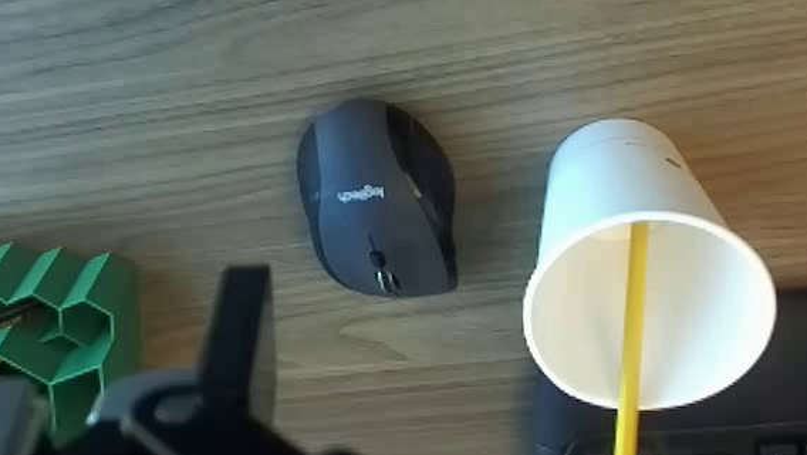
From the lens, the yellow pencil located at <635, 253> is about 431 mm away.
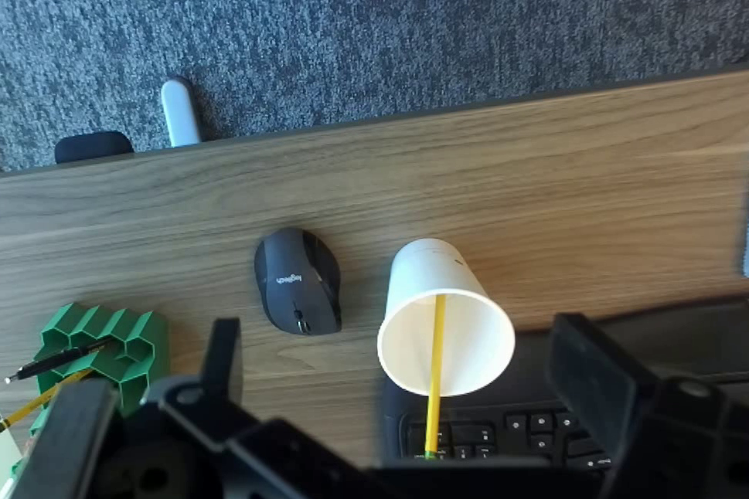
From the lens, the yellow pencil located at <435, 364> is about 415 mm away.
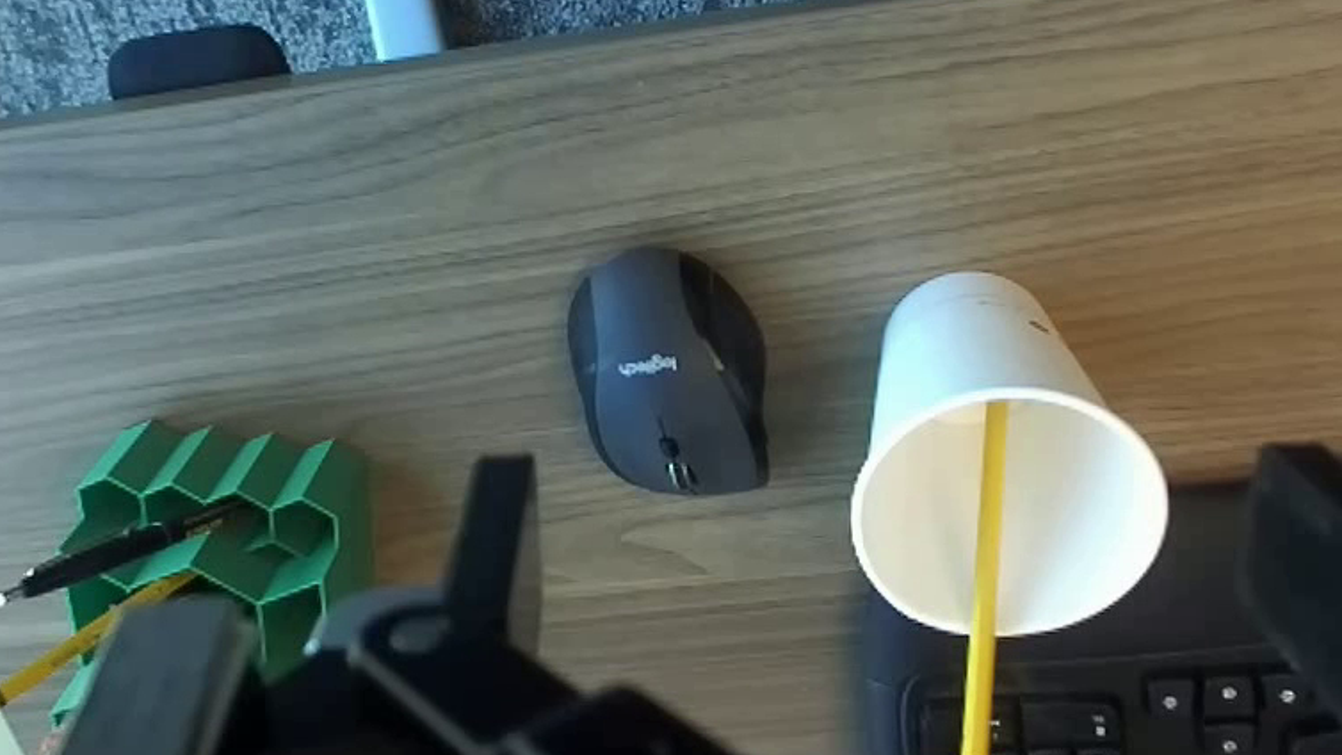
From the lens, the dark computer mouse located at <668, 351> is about 452 mm away.
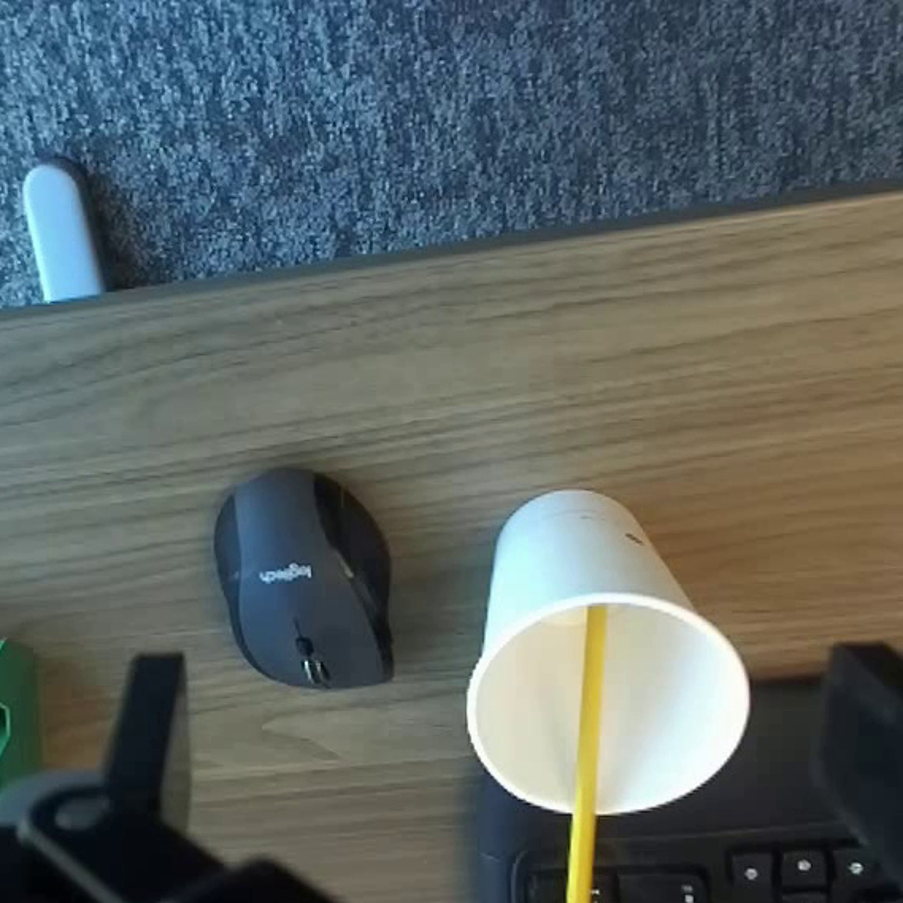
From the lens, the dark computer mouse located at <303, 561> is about 452 mm away.
